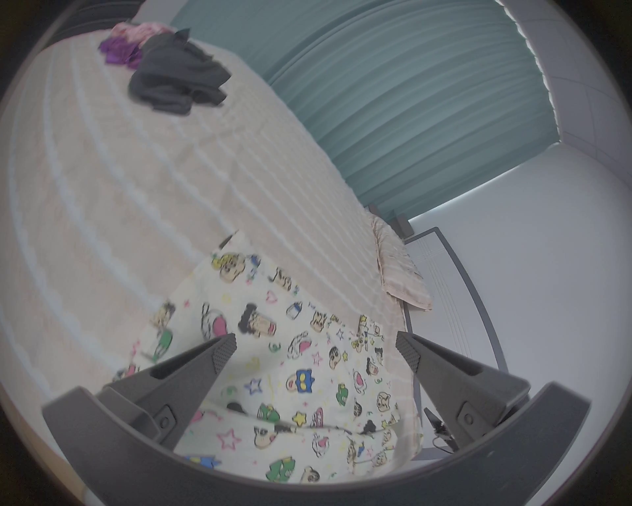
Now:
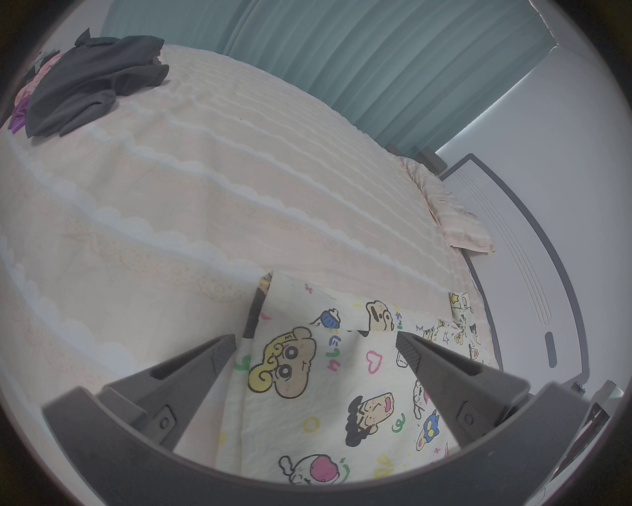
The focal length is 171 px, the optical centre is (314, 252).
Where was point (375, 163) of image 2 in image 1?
[341, 211]
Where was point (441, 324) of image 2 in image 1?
[337, 320]
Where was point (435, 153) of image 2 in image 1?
[408, 221]
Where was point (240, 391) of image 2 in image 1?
[208, 262]
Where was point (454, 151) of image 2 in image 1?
[424, 222]
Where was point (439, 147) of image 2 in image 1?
[413, 217]
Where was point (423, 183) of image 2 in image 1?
[382, 239]
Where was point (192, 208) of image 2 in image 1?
[217, 193]
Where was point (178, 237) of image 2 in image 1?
[208, 202]
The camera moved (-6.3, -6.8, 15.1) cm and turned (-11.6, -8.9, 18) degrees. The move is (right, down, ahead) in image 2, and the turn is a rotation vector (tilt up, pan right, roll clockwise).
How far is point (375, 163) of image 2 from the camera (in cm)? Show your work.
In image 1: (341, 211)
Lens distortion: too large to triangulate
Estimated depth ≈ 52.4 cm
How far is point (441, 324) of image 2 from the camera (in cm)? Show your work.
In image 1: (337, 320)
Lens distortion: too large to triangulate
Estimated depth ≈ 22.0 cm
